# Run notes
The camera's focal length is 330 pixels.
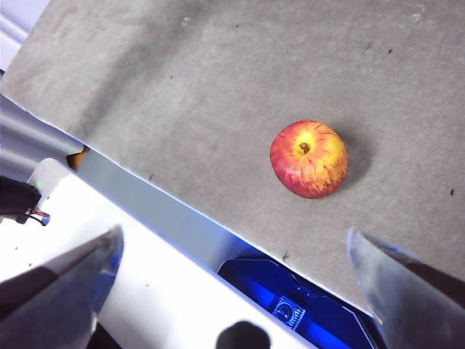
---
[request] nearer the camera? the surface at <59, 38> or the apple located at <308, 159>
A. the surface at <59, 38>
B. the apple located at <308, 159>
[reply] B
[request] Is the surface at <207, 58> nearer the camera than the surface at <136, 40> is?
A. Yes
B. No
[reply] A
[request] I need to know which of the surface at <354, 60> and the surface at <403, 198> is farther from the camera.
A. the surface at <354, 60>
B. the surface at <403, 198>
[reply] A
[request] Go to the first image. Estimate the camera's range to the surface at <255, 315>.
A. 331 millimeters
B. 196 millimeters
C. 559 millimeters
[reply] A
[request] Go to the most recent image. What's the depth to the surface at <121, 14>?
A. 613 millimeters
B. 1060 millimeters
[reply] A
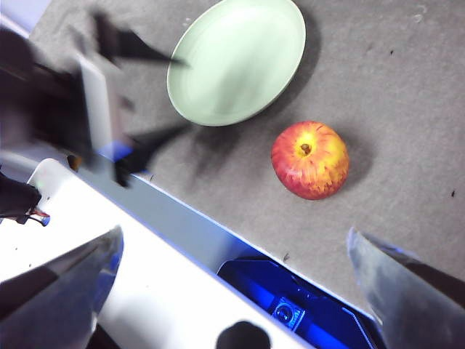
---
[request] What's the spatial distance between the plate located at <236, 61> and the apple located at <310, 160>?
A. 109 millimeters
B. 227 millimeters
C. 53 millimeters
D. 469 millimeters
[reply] B
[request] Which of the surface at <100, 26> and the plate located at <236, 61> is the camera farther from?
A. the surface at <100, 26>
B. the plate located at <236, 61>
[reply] B
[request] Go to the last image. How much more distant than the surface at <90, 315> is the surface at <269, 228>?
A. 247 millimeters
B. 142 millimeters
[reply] A
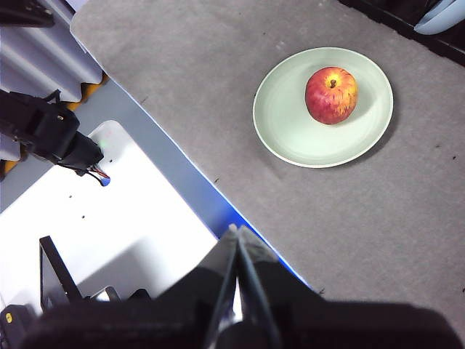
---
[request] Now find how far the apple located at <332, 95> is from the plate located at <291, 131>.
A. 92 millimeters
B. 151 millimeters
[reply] A
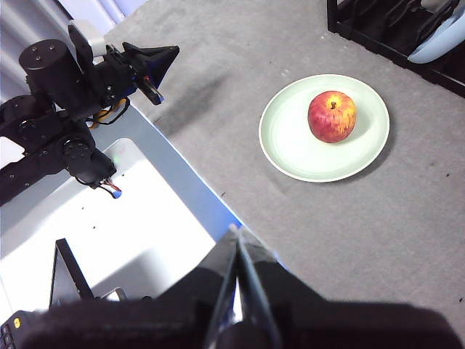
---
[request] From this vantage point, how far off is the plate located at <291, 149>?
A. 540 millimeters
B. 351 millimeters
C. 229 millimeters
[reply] A
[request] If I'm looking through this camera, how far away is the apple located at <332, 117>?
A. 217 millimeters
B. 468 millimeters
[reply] B
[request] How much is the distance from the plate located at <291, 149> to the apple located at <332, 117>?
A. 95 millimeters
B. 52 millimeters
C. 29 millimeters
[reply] A
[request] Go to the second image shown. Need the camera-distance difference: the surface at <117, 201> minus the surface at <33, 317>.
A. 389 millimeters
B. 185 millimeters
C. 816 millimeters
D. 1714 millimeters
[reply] A
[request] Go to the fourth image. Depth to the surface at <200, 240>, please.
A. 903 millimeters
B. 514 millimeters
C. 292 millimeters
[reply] B
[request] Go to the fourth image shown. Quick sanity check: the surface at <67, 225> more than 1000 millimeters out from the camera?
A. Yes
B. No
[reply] B
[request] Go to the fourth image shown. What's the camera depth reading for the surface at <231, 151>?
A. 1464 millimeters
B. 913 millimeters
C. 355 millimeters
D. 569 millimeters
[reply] D
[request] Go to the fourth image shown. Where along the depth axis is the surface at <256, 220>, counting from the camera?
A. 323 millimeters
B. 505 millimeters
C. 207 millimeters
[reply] B
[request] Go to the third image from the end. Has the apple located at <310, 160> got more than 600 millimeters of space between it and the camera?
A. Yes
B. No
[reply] B
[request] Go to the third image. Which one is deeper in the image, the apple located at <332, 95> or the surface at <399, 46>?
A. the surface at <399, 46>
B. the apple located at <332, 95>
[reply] A
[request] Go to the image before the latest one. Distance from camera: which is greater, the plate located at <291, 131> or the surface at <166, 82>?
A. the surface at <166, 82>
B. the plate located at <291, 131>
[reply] A
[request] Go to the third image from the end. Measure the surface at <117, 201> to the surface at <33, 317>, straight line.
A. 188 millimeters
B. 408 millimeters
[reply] B
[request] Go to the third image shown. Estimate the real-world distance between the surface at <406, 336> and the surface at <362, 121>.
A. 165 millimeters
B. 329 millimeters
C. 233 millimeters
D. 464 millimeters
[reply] D
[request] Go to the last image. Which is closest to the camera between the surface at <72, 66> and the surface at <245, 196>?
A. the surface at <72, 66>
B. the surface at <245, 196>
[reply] A
